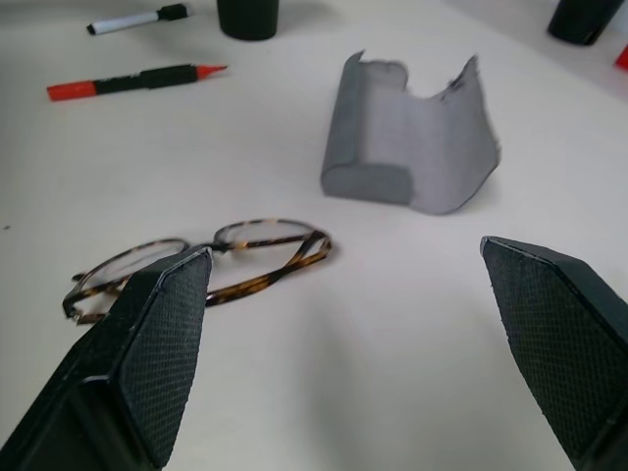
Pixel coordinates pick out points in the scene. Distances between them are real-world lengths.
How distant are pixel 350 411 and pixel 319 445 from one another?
1.9cm

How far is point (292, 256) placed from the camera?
0.210 metres

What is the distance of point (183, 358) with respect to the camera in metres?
0.078

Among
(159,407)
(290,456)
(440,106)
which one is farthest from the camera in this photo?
(440,106)

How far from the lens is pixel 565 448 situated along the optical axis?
0.226 feet

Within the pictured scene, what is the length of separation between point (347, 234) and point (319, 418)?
0.104m

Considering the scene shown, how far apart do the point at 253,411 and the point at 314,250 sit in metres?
0.087

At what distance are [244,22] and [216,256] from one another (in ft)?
0.866

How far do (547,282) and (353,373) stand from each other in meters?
0.115

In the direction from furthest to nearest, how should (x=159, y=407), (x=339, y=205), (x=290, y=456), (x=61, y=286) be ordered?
(x=339, y=205) → (x=61, y=286) → (x=290, y=456) → (x=159, y=407)

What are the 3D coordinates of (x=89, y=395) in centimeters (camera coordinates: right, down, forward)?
(-3.2, 2.3, 5.5)

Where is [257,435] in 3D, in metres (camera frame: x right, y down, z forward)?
(-0.021, 0.078, 0.152)

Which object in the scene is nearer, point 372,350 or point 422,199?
point 372,350

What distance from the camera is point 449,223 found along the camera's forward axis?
24.2 cm

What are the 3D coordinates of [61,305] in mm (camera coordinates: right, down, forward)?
(-117, 33, 180)

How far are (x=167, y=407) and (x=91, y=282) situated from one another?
5.63 inches

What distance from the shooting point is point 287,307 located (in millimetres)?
191

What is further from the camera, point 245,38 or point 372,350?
point 245,38

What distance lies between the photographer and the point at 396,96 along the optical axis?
333 millimetres

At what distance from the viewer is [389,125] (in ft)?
1.011

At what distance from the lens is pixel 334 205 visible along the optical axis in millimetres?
242

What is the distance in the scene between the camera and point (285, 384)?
0.167 m
